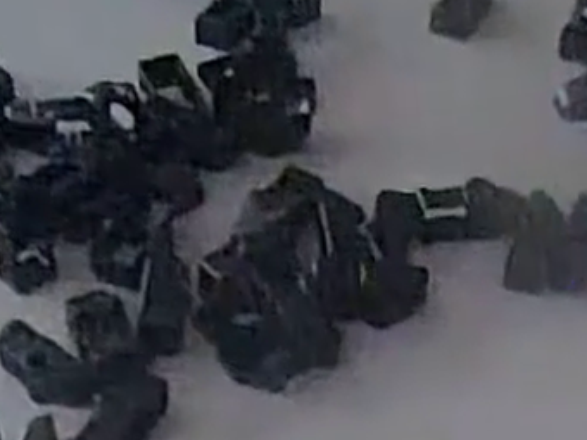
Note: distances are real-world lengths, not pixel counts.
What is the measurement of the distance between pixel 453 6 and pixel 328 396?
0.29 metres

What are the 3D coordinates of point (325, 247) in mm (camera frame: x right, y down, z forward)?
(14, 12, 557)

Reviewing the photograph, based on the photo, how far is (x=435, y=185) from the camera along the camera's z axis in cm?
59.8

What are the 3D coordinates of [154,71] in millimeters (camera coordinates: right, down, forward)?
(-69, -73, 648)

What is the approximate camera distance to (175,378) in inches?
20.10

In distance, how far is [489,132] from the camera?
0.63 m

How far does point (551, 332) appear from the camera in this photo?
1.802 ft

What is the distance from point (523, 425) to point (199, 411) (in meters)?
0.13

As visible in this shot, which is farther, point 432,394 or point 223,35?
point 223,35

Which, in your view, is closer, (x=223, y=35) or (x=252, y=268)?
(x=252, y=268)

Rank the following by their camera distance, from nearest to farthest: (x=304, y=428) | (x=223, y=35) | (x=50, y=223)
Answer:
(x=304, y=428)
(x=50, y=223)
(x=223, y=35)

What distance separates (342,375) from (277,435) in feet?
0.12

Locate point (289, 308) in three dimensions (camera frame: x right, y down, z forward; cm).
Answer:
(-0.2, 3.6, 52.8)

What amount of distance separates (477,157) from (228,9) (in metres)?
0.17

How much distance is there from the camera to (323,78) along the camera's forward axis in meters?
0.67

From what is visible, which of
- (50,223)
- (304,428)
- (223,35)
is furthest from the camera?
(223,35)

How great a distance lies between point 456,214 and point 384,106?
0.09 m

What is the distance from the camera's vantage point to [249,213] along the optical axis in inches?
22.80

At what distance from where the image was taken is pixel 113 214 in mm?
585

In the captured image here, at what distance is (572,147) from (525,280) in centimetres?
9.2

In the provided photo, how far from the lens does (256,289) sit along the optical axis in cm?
53.2

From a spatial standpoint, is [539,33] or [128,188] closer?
[128,188]

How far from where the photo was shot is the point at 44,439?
18.95 inches
